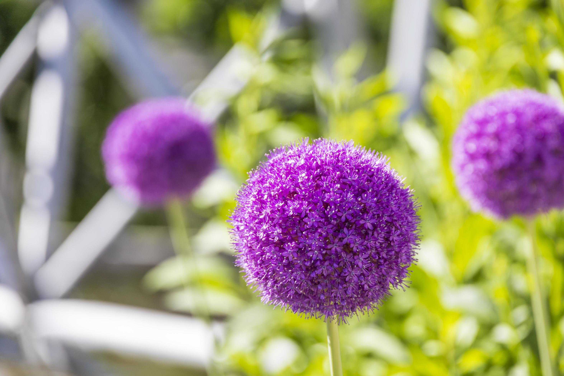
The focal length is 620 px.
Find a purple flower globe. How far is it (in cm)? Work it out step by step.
Location: (325, 228)
Endpoints: (232, 215), (417, 243)
Apparent size = sqrt((417 - 232)**2 + (243 - 215)**2) = 187 px
True size ~ 11.5 cm
Distance = focal length * true size / apparent size = 620 * 11.5 / 187 = 38.1 cm
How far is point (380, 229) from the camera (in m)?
0.376
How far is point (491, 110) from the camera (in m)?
0.496
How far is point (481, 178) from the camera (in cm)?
49.3
